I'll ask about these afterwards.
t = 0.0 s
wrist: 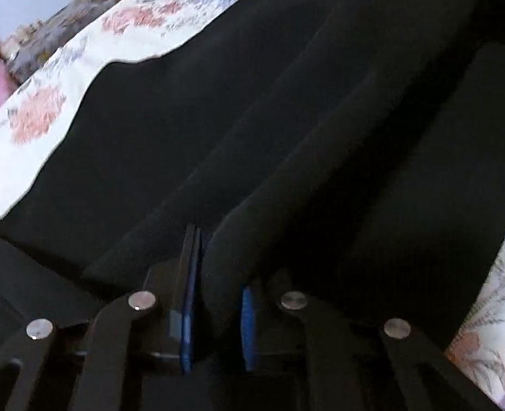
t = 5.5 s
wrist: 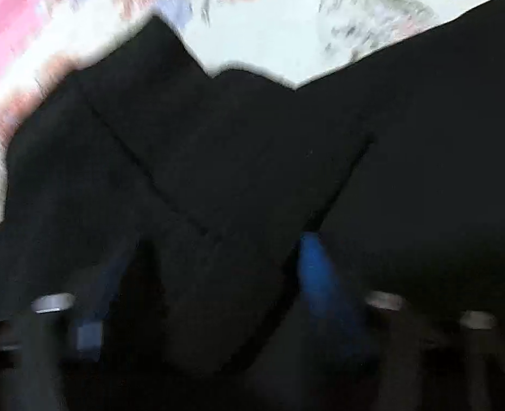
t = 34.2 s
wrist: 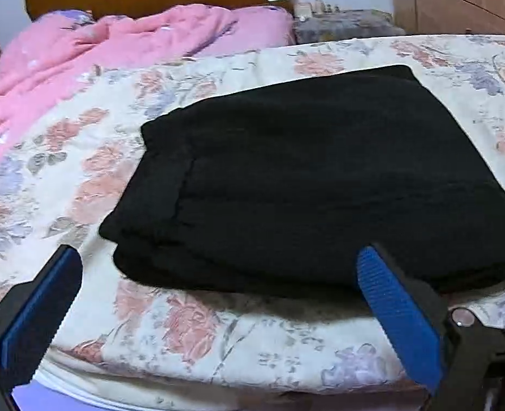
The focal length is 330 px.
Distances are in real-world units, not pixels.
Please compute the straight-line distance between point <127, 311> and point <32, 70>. The distance is about 1.276 m.
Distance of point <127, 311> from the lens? 0.247 m or so.
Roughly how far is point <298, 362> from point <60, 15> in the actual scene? It comes to 2.066 m.
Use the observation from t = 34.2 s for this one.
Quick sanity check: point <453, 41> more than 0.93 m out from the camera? No.
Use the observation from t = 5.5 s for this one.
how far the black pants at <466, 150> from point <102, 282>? Roughly 0.136 m.
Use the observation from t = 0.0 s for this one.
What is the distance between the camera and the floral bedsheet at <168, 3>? About 0.358 m.
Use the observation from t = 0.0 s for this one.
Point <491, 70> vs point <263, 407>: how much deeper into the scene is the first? Depth difference is 0.035 m.
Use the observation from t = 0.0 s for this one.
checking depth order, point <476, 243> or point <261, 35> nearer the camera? Going with point <476, 243>.
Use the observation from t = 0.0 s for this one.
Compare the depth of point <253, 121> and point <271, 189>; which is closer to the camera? Pretty sure it's point <271, 189>.
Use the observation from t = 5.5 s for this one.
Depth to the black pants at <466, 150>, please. Depth: 0.113 m.
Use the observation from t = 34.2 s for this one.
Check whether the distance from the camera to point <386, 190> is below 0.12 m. No.
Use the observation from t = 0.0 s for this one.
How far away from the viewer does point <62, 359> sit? Close to 0.063 m.
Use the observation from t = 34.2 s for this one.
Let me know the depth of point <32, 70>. 1.055 m, roughly.
